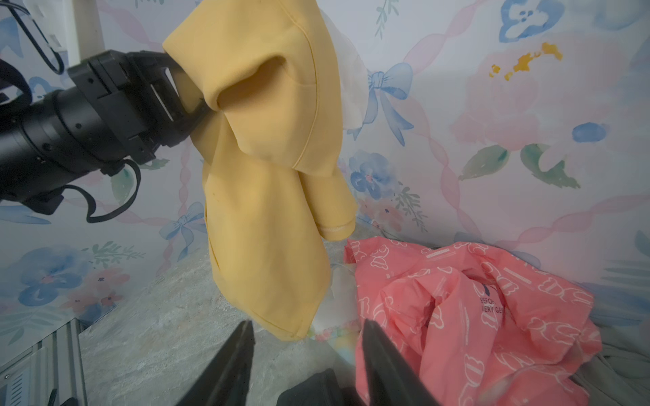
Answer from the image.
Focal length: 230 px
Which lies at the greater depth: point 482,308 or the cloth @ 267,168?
I'd go with point 482,308.

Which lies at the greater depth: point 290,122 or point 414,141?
I'd go with point 414,141.

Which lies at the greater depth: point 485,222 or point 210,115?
I'd go with point 485,222.

